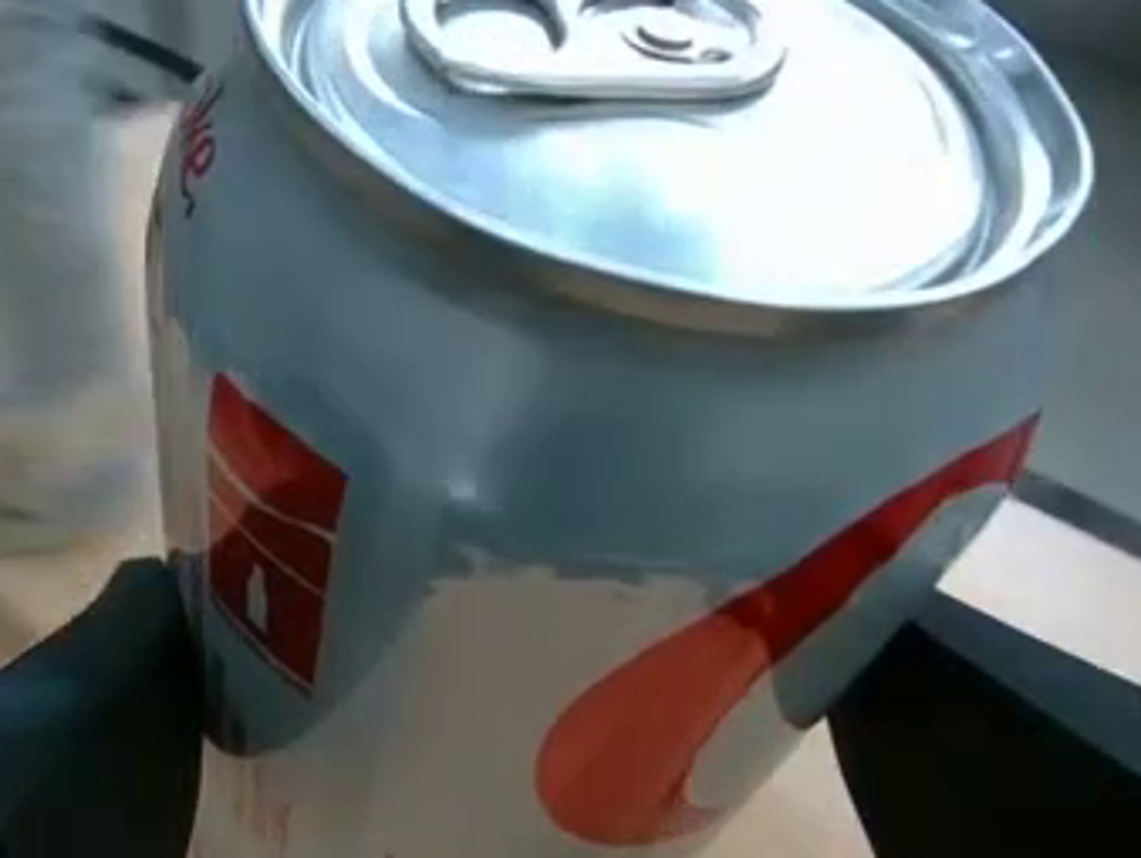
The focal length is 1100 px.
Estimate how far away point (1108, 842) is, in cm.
6.6
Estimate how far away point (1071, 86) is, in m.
2.360
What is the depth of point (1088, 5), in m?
2.647
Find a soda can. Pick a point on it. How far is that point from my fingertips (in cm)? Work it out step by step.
Where the fingertips would meet: at (550, 619), depth ≈ 10.9 cm
Soda can: at (632, 167), depth ≈ 6.5 cm
Forward = object depth - fingertip depth = 6.5 - 10.9 = -4.4 cm
Right of the fingertips ≈ 0.1 cm
Down from the fingertips ≈ -3.4 cm
Total distance = √(forward² + right² + down²) = √((-4.4)² + 0.1² + (-3.4)²) = 5.6 cm
